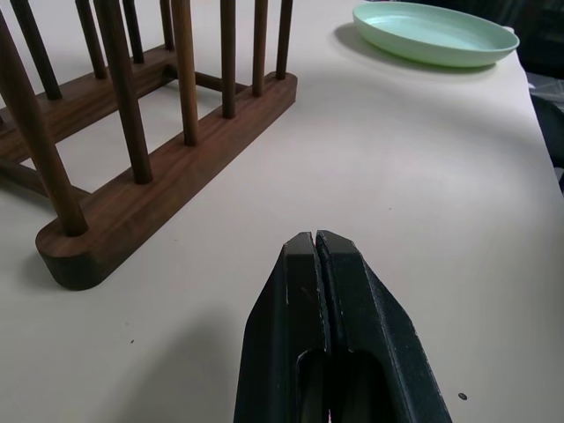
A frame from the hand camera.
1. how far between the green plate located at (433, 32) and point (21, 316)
about 52.5 cm
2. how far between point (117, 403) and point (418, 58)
about 39.4 cm
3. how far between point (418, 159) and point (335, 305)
about 19.2 cm
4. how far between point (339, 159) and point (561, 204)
about 14.2 cm
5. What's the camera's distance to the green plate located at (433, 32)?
about 45.6 cm
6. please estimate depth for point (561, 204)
about 21.4 cm
